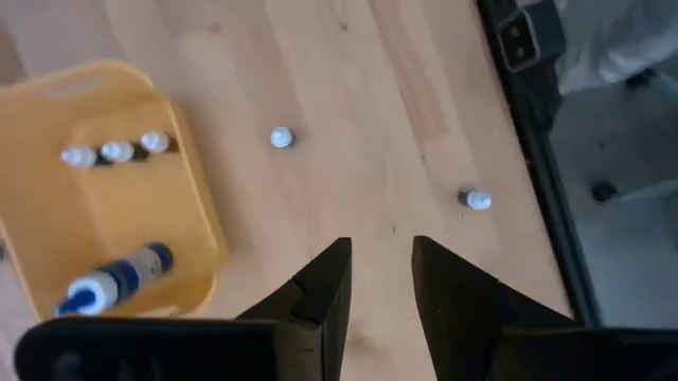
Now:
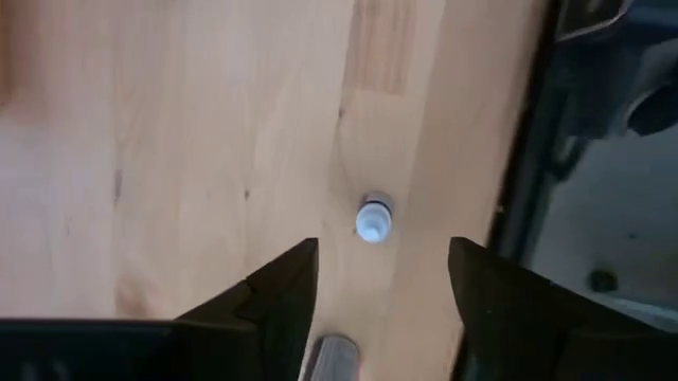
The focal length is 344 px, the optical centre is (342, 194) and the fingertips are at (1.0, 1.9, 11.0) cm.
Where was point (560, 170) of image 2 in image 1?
[546, 126]
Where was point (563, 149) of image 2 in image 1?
[540, 114]
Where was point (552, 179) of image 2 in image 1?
[543, 131]
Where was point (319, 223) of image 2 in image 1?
[441, 222]
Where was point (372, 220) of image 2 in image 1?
[479, 197]
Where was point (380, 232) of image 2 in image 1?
[489, 199]
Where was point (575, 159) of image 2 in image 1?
[550, 116]
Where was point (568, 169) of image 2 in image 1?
[550, 124]
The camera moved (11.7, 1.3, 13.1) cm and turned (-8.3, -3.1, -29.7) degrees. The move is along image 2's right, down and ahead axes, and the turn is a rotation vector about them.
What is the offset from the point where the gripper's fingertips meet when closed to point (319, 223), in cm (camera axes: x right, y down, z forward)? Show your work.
In image 1: (441, 222)
Lens distortion: small
Without the rotation = (441, 222) rotated by (8.3, 3.1, 29.7) degrees = (445, 225)
Disparity in x = 445 − 319 = 126 px
Pixels from centre = 445 − 342 = 103 px
Depth = (focal length × move right − pixels from centre × move ahead) ÷ disparity = (344 × 11.7 − 103 × 13.1) ÷ 126 = (4024.8 − 1349.3) ÷ 126 = 2675.5 ÷ 126 = 21.2 cm
Right of the camera = (x − centre x) × depth ÷ focal length = (319 − 342) × 21.2 ÷ 344 = -1.4 cm
Down from the camera = (y − centre y) × depth ÷ focal length = (223 − 194) × 21.2 ÷ 344 = 1.8 cm
From the fingertips = (right, down, depth) − fingertips = (-1.4, 1.8, 21.2) − (1.0, 1.9, 11.0) = (-2.4, -0.1, 10.2) cm
Between the fingers? no
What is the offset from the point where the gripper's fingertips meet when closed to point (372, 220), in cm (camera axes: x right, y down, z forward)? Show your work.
In image 1: (479, 197)
Lens distortion: small
Without the rotation = (479, 197) rotated by (8.3, 3.1, 29.7) degrees = (492, 222)
Disparity in x = 492 − 372 = 120 px
Pixels from centre = 492 − 342 = 150 px
Depth = (focal length × move right − pixels from centre × move ahead) ÷ disparity = (344 × 11.7 − 150 × 13.1) ÷ 120 = (4024.8 − 1965) ÷ 120 = 2059.8 ÷ 120 = 17.2 cm
Right of the camera = (x − centre x) × depth ÷ focal length = (372 − 342) × 17.2 ÷ 344 = 1.5 cm
Down from the camera = (y − centre y) × depth ÷ focal length = (220 − 194) × 17.2 ÷ 344 = 1.3 cm
From the fingertips = (right, down, depth) − fingertips = (1.5, 1.3, 17.2) − (1.0, 1.9, 11.0) = (0.5, -0.6, 6.2) cm
Between the fingers? no
